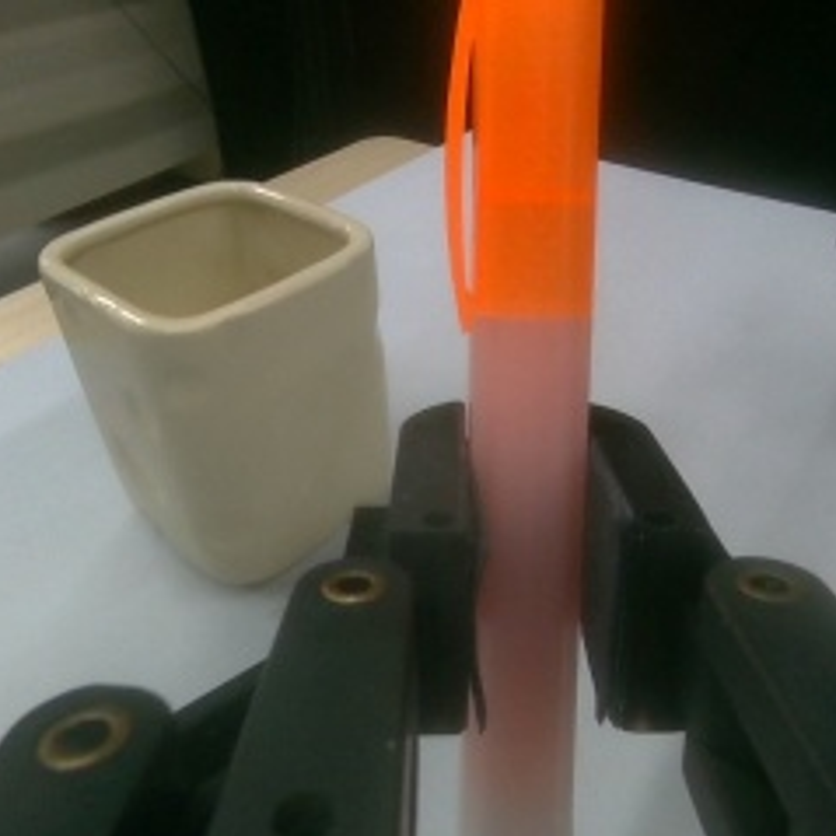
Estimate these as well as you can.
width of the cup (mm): 93
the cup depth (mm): 275
